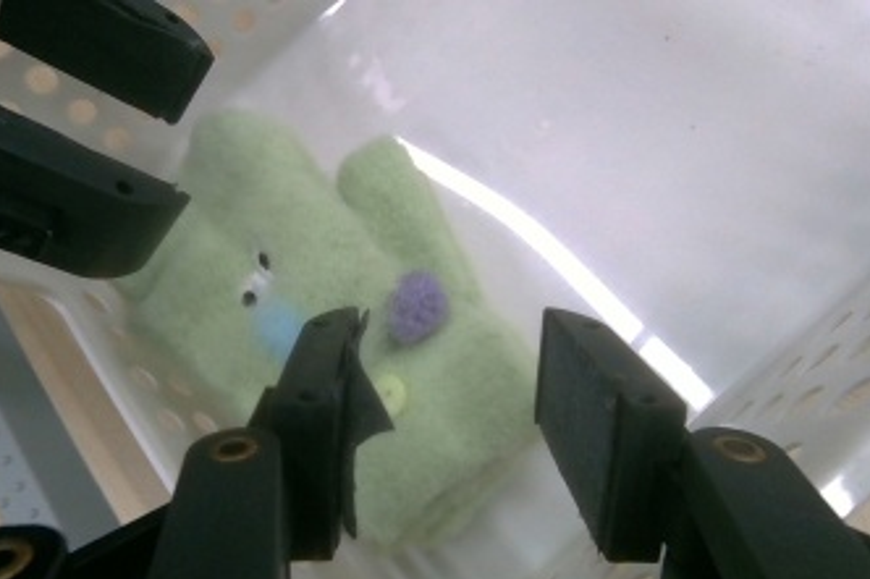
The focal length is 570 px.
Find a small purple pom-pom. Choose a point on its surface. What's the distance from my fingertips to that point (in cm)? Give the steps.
Where the fingertips would meet: at (442, 347), depth: about 11.2 cm
Small purple pom-pom: at (420, 299), depth: about 13.6 cm
Ahead = object depth - fingertip depth = 13.6 - 11.2 = 2.4 cm
Right of the fingertips: about -0.3 cm
Down from the fingertips: about -1.0 cm
Straight-line distance = sqrt(ahead^2 + right^2 + down^2) = sqrt(2.4^2 + (-0.3)^2 + (-1.0)^2) = 2.6 cm
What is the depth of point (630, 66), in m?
0.182
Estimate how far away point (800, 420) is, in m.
0.085
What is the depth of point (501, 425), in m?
0.127
